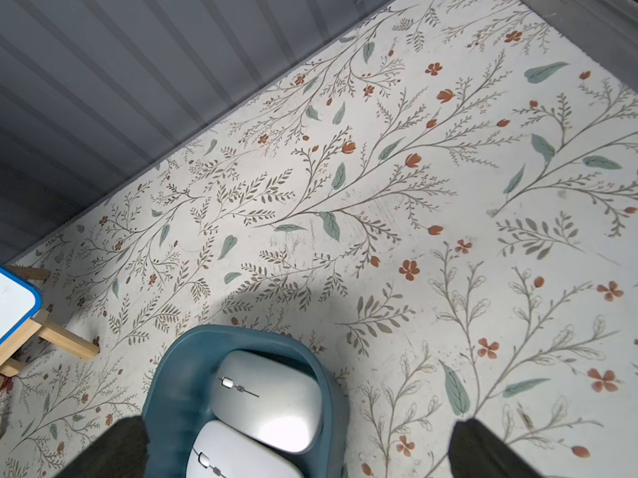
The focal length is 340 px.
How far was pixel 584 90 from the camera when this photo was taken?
0.298 m

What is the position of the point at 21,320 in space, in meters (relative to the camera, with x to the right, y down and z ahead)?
(-0.325, 0.083, 0.353)

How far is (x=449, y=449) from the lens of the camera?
0.100 metres

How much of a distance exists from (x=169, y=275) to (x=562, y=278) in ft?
1.303

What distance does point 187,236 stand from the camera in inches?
17.09

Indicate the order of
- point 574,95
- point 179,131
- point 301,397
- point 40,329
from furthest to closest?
point 179,131, point 40,329, point 574,95, point 301,397

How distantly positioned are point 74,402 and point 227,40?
47.5cm

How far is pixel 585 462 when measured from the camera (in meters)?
0.208

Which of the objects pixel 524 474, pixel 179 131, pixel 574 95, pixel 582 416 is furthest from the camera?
pixel 179 131

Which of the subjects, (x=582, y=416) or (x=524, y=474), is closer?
(x=524, y=474)

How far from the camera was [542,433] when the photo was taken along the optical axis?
8.66 inches

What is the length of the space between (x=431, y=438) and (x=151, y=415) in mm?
221

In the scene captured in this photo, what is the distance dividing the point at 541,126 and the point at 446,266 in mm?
140

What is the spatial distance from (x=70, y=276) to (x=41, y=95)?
0.245 m

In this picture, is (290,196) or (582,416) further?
(290,196)

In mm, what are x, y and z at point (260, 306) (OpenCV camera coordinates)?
(-61, 65, 345)

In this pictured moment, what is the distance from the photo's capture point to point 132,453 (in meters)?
0.086

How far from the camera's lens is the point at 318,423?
26.0 cm

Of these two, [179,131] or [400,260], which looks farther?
[179,131]

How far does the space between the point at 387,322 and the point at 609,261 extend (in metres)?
0.156

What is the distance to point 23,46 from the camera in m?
0.397

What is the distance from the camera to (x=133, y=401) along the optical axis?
363 mm

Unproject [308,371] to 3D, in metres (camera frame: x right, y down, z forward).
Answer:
(-0.010, 0.104, 0.286)
